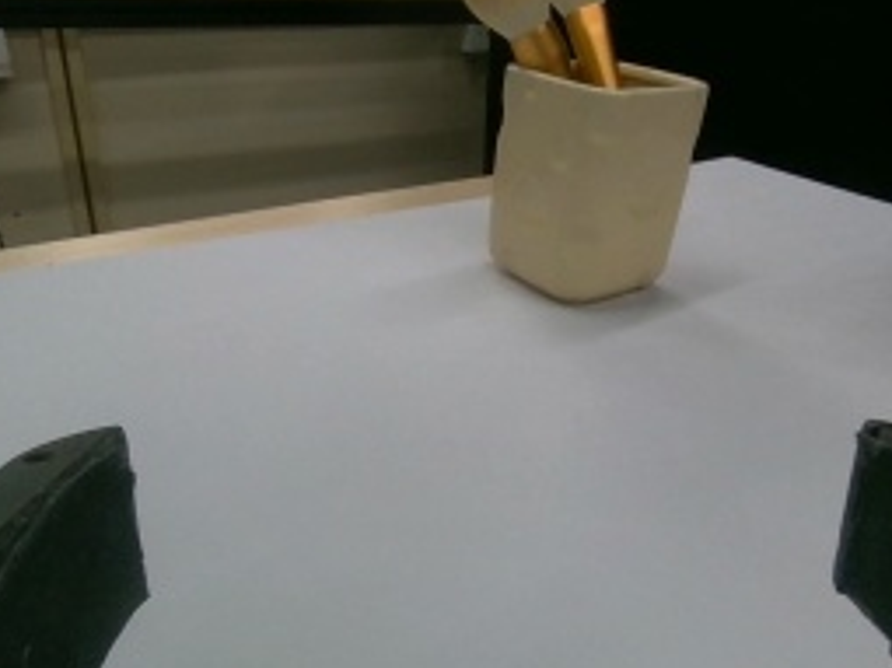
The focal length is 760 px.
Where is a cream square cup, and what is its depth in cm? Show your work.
Position in the image: (596, 148)
Opposite edges: (580, 303), (605, 88)
Size in pixels = √((605 - 580)² + (303 - 88)²) = 216 px
Physical size ≈ 10.5 cm
Depth = focal length · physical size / size in pixels = 760 · 10.5 / 216 = 36.9 cm
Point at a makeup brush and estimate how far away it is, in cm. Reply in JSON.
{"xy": [533, 40], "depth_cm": 37.1}
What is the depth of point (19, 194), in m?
1.347
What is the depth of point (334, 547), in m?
0.238
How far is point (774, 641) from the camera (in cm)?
21.5
